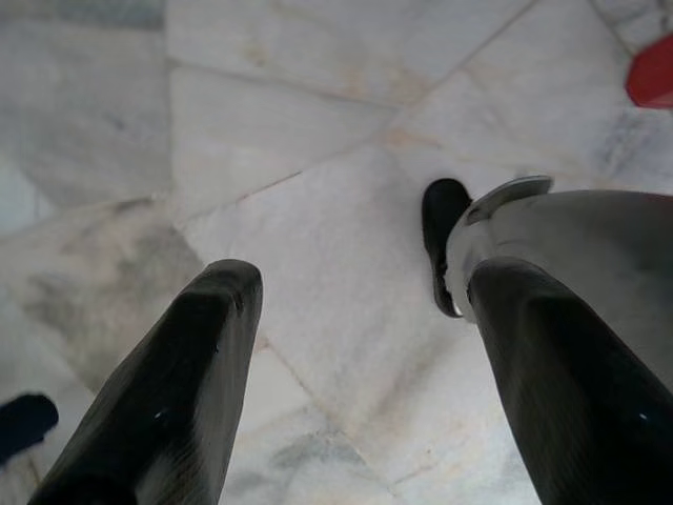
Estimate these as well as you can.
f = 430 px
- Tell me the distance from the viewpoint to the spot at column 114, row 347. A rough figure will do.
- About 689 millimetres
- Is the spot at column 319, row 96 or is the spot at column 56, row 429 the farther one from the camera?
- The spot at column 56, row 429
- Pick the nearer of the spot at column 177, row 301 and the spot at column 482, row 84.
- The spot at column 177, row 301
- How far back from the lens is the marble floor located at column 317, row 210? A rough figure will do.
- About 623 millimetres
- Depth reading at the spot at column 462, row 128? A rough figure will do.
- About 588 millimetres
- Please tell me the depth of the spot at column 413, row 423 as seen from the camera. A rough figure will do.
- About 654 millimetres
